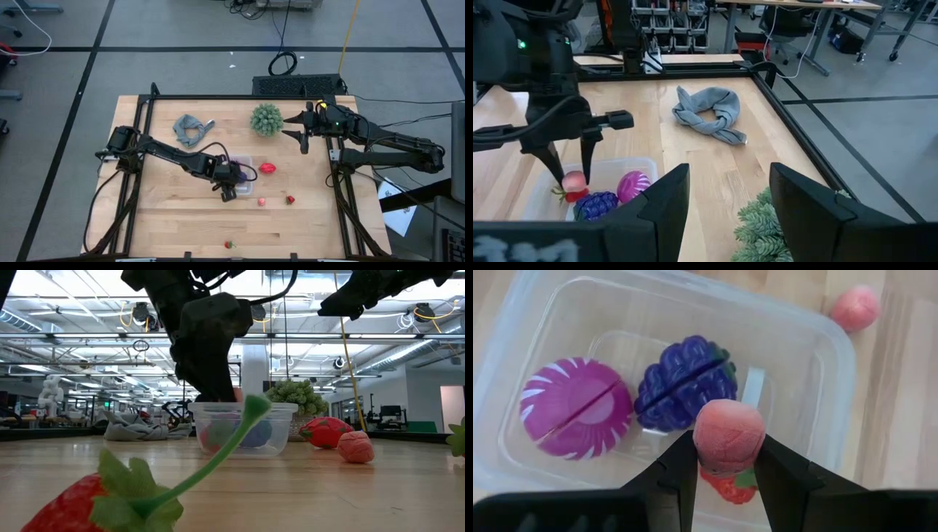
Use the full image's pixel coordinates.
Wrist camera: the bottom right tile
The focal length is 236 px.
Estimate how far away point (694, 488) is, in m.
0.085
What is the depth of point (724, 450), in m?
0.086
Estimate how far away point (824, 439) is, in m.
0.166
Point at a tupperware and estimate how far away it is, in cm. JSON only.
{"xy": [836, 350], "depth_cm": 12.2}
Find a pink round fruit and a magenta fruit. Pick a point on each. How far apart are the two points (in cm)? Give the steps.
Pink round fruit: pixel (728, 436), depth ~ 8.4 cm
Magenta fruit: pixel (575, 408), depth ~ 11.1 cm
Offset across the image ~ 7.1 cm
Depth offset = 11.1 - 8.4 = 2.7 cm
Total distance = sqrt(offset across the image**2 + depth offset**2) = sqrt(7.1**2 + 2.7**2) = 7.6 cm
